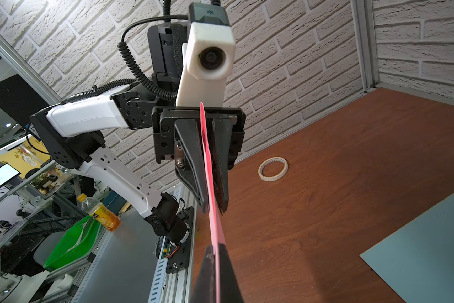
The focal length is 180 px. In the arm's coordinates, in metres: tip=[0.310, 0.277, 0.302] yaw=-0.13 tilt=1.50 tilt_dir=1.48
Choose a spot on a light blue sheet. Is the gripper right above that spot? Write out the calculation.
Light blue sheet: at (424, 259)
Where the gripper would land: below the image
Error right in the image ~ 0.180 m
Error up in the image ~ 0.091 m
Image right, in the arm's axes = (cos(yaw), sin(yaw)) = (cos(-0.13), sin(-0.13)) = (0.992, -0.130)
Image up, in the arm's axes = (-sin(yaw), cos(yaw)) = (0.130, 0.992)
Move = error right * image right + error up * image up = 0.180 * (0.992, -0.130) + 0.091 * (0.130, 0.992) = (0.190, 0.067) m
New position = tip + move = (0.310, 0.277) + (0.190, 0.067) = (0.500, 0.344) m
Distance to move = sqrt(0.190**2 + 0.067**2) = 0.201 m
Lined up (within 0.02 m)? 0.201 >= 0.02, so no
